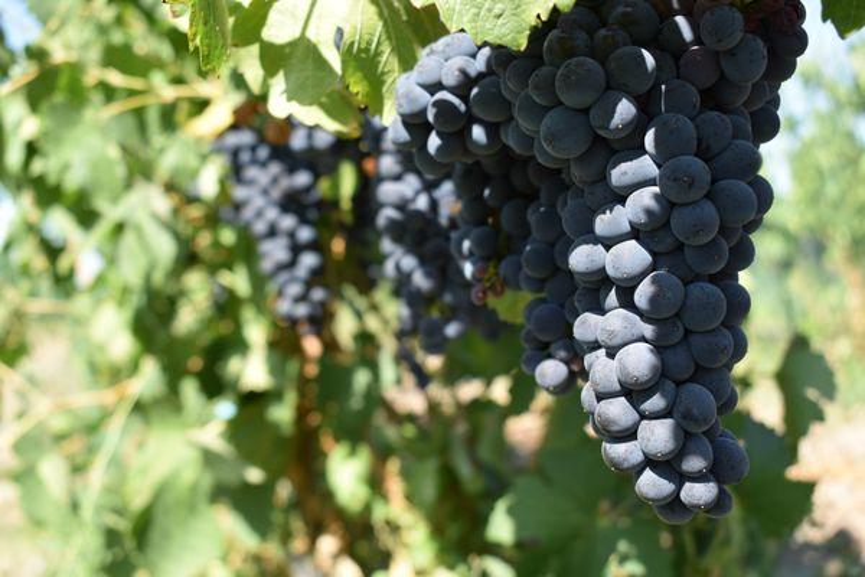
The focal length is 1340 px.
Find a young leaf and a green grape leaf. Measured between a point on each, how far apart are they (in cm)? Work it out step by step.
Young leaf: at (803, 387), depth ≈ 74.3 cm
Green grape leaf: at (769, 479), depth ≈ 70.0 cm
Difference across the image ≈ 5.4 cm
Depth difference = 74.3 - 70.0 = 4.3 cm
Distance = sqrt(difference across the image^2 + depth difference^2) = sqrt(5.4^2 + 4.3^2) = 6.9 cm
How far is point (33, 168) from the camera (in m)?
0.868
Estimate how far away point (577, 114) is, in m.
0.461
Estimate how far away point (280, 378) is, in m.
0.852
